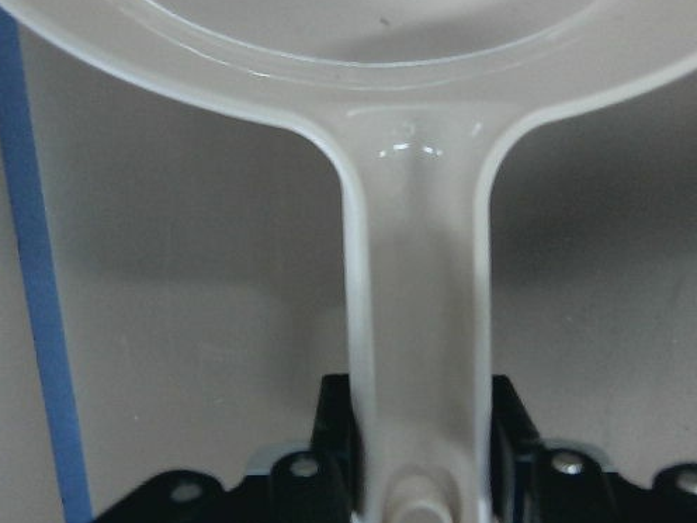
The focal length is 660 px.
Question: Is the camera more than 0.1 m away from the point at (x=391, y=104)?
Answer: yep

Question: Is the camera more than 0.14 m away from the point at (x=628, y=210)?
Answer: yep

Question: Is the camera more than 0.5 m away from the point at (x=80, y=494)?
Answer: nope

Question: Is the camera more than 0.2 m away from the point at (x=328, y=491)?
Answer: nope

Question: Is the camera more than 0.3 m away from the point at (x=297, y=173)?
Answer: nope

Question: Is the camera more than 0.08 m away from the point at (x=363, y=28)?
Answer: yep

